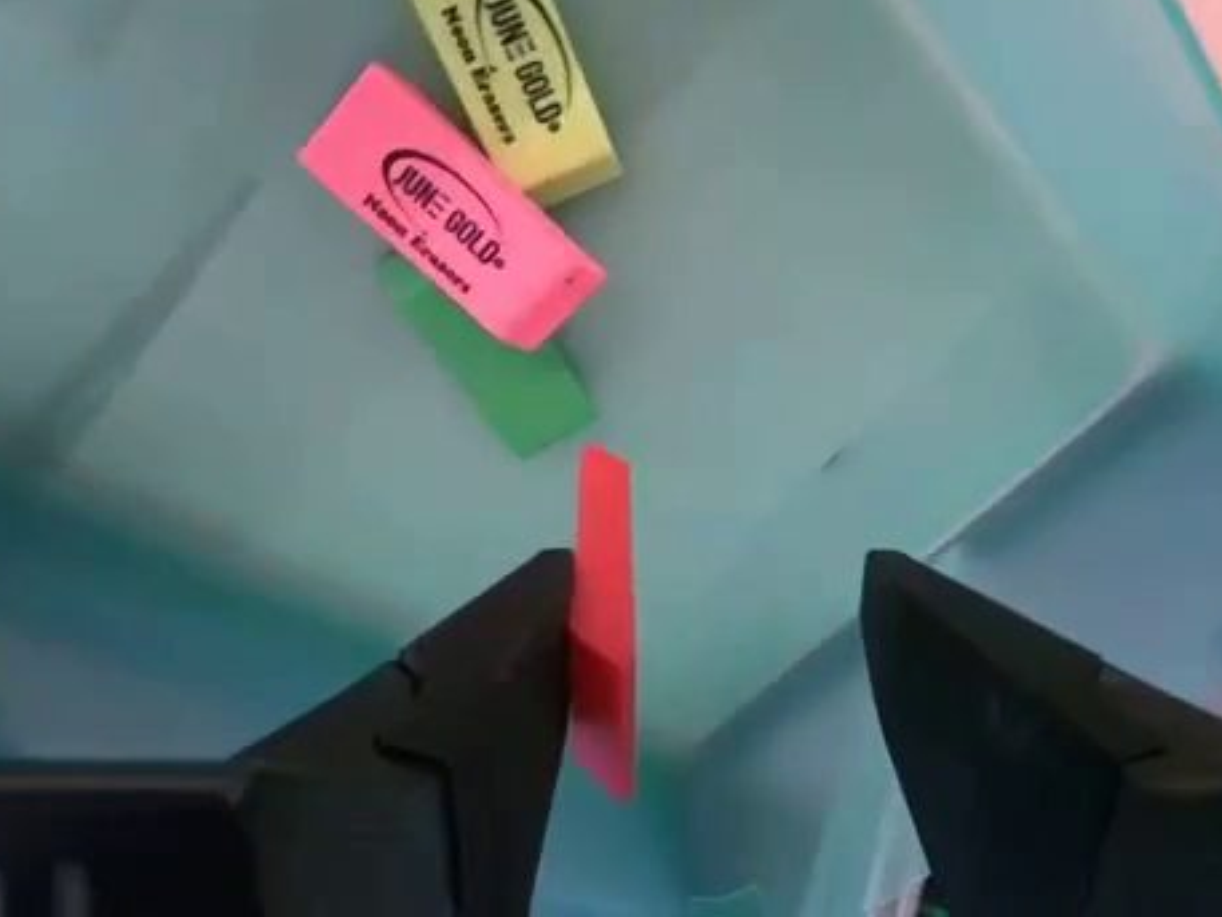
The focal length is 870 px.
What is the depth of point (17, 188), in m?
0.142
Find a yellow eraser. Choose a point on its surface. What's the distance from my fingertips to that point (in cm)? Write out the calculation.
Where the fingertips would meet: pixel (736, 595), depth ~ 11.0 cm
Yellow eraser: pixel (509, 44), depth ~ 13.4 cm
Ahead = object depth - fingertip depth = 13.4 - 11.0 = 2.4 cm
Right of the fingertips ~ -3.3 cm
Down from the fingertips ~ -8.1 cm
Straight-line distance = sqrt(ahead**2 + right**2 + down**2) = sqrt(2.4**2 + (-3.3)**2 + (-8.1)**2) = 9.1 cm
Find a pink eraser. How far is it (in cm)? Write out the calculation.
Pixel: (397, 164)
Opposite edges: (338, 109), (567, 314)
Apparent size = sqrt((567 - 338)**2 + (314 - 109)**2) = 307 px
Real size ~ 4.8 cm
Depth = focal length * real size / apparent size = 870 * 4.8 / 307 = 13.6 cm
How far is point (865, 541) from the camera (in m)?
0.229
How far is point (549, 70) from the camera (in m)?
0.137
